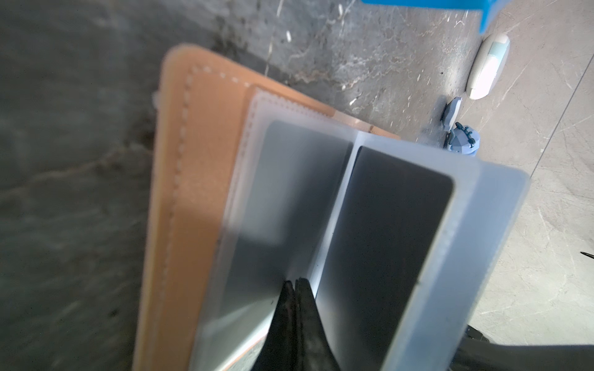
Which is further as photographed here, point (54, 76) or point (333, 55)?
point (333, 55)

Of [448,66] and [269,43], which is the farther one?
[448,66]

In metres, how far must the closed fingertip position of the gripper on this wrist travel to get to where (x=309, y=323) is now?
0.023

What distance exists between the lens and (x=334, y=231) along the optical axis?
107mm

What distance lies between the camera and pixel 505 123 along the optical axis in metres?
0.519

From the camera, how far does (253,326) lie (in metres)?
0.087

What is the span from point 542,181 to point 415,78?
59.2 centimetres

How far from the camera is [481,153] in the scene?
552 mm

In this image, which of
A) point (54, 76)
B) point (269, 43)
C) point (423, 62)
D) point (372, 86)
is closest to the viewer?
point (54, 76)

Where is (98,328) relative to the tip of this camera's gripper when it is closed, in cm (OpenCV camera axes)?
(-4.4, -1.9, -4.7)

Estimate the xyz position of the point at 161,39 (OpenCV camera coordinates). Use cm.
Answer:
(-2.5, -2.4, 3.9)

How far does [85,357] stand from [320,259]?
3.48 inches

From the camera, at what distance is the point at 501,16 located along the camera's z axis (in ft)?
1.659

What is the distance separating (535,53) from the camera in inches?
18.86

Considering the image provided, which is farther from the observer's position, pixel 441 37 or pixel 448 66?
pixel 448 66

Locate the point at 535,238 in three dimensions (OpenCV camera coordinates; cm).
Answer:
(57.5, 14.2, 49.8)

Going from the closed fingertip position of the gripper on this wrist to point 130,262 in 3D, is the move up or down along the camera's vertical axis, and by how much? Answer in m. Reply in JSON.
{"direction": "up", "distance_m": 0.032}

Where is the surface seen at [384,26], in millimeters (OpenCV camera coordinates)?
(42, -66, 99)

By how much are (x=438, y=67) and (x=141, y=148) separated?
252 millimetres

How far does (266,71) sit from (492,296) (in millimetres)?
803

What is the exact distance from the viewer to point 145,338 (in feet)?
0.164

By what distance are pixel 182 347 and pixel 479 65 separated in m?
0.543

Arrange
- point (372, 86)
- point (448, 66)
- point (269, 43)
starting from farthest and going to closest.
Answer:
point (448, 66), point (372, 86), point (269, 43)

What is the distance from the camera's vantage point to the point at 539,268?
0.497 m

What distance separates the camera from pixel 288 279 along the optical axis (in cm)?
9.5

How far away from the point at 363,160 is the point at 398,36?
7.1 cm

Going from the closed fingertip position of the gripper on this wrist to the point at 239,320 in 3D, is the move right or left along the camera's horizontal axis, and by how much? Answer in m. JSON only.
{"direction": "left", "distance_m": 0.020}
